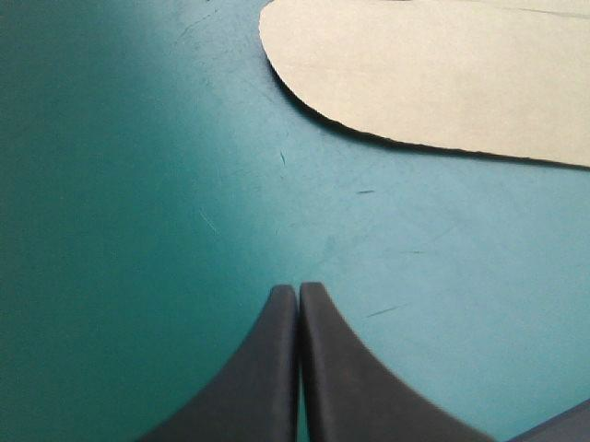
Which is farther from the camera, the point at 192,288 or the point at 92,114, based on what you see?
the point at 92,114

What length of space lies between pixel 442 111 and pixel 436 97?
1.1 centimetres

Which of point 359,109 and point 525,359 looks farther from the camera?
point 359,109

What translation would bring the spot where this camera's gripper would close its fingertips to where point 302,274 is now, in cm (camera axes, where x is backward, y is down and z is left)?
(-10.9, 0.7, -0.4)

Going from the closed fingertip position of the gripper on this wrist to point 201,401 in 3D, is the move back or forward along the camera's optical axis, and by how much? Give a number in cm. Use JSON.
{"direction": "back", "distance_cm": 5.1}

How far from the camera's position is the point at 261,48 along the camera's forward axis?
29.3 cm

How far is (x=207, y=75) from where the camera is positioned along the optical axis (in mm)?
290

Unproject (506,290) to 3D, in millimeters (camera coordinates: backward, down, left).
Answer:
(-213, 43, -100)

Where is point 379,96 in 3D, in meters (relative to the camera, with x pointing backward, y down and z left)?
(-0.266, -0.060, -0.051)

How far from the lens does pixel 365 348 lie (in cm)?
8.5

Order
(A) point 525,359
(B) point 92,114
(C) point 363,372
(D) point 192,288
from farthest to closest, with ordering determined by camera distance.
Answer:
(B) point 92,114 > (D) point 192,288 > (A) point 525,359 > (C) point 363,372

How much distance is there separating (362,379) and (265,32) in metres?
0.265

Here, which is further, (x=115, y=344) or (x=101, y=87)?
(x=101, y=87)

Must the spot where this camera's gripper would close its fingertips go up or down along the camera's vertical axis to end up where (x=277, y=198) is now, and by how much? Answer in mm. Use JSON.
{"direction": "up", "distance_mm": 32}

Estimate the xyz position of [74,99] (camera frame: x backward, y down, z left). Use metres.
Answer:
(-0.296, -0.064, 0.140)

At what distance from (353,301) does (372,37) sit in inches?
6.48

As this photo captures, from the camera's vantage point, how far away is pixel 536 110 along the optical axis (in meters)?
0.249

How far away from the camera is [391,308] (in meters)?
0.217

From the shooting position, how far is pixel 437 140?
250mm

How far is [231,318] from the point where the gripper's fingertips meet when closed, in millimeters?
114

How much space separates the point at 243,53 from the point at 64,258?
0.162 meters

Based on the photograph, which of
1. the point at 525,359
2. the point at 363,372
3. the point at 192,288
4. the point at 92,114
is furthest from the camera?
the point at 92,114

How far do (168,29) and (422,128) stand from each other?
0.599ft

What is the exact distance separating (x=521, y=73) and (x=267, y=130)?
14.7 cm

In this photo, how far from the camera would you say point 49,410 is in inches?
8.67

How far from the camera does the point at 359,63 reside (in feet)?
0.912

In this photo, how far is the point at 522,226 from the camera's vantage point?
8.83 inches
